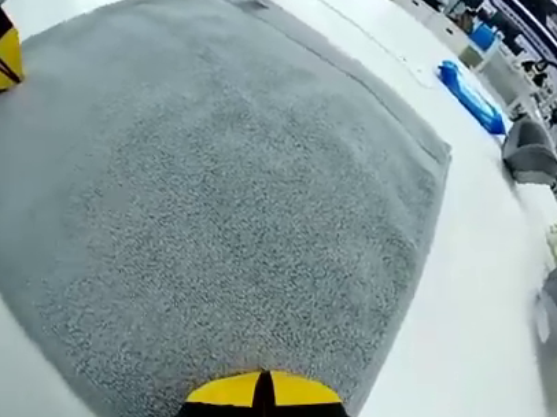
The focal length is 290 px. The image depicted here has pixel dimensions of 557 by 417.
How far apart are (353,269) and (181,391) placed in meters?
0.109

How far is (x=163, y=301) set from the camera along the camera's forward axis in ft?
0.366

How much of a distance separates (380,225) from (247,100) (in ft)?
0.400

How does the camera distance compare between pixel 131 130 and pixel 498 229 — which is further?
pixel 498 229

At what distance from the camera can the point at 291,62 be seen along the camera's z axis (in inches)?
9.51

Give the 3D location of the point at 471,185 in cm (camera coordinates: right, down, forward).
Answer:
(22.2, -3.3, 28.1)

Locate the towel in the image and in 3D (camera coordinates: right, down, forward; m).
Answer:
(199, 172), at (-0.041, -0.020, 0.149)

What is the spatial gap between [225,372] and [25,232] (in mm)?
116

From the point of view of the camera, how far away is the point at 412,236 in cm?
19.1

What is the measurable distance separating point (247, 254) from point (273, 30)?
25.0 centimetres

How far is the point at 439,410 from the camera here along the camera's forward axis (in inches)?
5.36

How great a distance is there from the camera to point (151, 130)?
0.151m

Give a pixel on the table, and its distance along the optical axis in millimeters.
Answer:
[484,281], 214 millimeters

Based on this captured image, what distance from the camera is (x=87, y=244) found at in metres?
0.109

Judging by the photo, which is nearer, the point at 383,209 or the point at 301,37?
the point at 383,209

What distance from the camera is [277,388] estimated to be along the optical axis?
0.086m

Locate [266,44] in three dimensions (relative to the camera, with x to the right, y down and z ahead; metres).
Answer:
(-0.008, -0.157, 0.245)

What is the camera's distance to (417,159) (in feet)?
0.798

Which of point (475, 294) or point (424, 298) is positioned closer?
point (424, 298)
